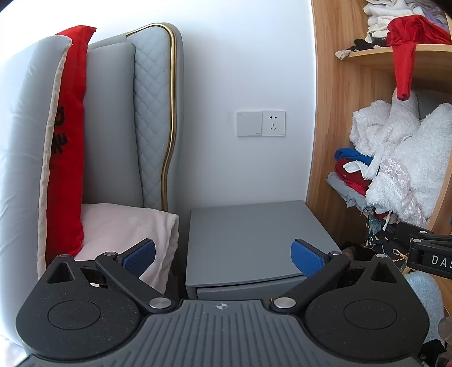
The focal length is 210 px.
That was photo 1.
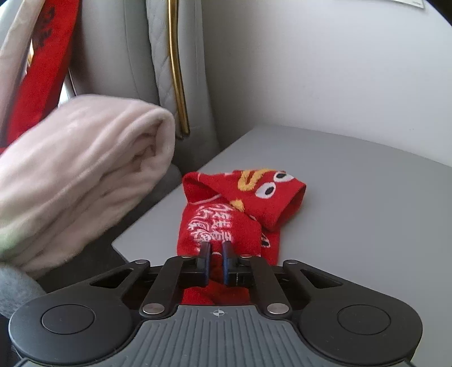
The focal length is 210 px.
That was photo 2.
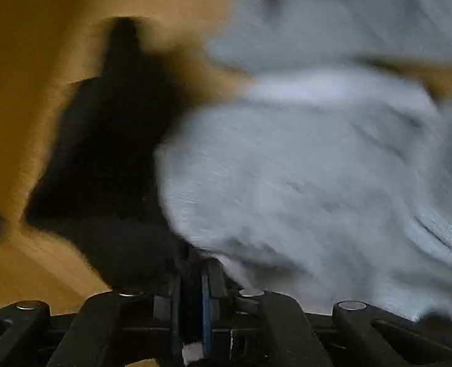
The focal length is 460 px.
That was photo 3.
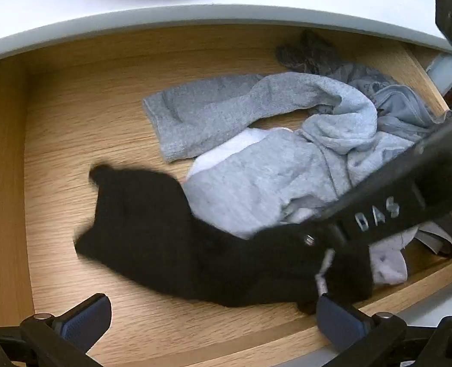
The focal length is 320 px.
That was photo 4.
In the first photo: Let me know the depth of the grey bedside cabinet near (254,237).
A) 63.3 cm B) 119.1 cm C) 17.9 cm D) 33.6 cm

A

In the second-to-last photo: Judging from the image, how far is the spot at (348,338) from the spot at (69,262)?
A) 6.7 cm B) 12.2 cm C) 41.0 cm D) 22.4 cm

D

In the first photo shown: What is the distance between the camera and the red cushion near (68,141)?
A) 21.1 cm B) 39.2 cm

B

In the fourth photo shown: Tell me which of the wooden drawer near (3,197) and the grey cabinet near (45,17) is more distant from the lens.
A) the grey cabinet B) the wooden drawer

B

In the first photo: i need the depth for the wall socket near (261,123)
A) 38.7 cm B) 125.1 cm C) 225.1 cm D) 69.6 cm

D

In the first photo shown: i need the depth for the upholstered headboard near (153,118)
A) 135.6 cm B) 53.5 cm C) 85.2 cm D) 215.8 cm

B

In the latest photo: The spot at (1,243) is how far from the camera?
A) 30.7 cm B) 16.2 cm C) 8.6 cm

B

